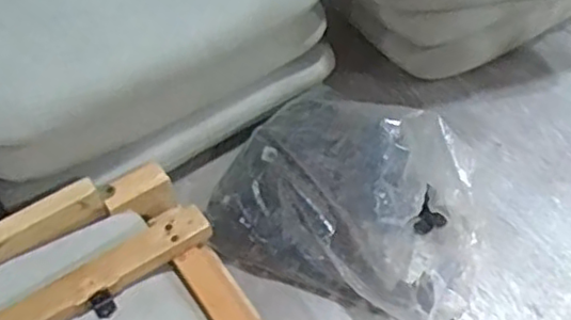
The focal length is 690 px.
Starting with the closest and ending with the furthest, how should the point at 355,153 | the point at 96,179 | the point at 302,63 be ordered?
the point at 355,153, the point at 96,179, the point at 302,63

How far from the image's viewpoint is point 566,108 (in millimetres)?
889

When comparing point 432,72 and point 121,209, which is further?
point 432,72

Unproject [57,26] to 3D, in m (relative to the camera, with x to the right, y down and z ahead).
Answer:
(-0.246, -0.147, 0.774)

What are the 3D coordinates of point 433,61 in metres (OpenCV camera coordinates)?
(0.197, -0.131, 0.892)

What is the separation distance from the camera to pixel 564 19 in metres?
0.978

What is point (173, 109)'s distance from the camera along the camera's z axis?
2.576 feet

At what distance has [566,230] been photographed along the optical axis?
769 mm

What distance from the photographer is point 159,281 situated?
27.05 inches

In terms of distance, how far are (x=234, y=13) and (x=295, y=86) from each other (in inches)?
6.07

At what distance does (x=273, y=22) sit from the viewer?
800 millimetres

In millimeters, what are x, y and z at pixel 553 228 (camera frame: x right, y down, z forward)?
(308, 80, 772)

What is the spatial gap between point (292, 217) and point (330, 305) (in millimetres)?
101

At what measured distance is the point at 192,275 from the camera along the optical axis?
693mm

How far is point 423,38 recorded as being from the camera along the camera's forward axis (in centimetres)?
86.8

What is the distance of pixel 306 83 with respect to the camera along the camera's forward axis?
35.49 inches

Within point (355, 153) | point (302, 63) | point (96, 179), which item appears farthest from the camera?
point (302, 63)

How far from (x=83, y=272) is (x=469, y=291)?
389 millimetres

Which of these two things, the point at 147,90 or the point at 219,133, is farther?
the point at 219,133

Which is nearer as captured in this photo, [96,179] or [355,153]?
[355,153]

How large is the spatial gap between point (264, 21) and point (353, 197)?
0.242 metres

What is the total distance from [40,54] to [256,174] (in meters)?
0.260

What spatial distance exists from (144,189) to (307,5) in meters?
0.283
